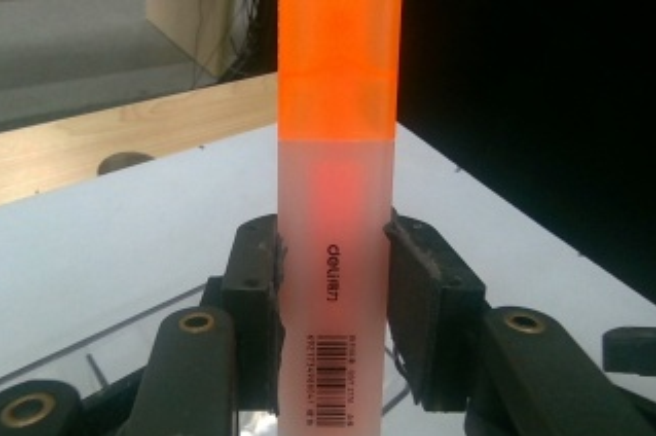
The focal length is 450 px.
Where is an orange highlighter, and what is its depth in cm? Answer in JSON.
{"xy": [338, 33], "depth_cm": 8.8}
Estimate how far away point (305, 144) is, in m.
0.09
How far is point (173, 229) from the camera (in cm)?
29.3
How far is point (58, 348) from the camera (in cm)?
22.2
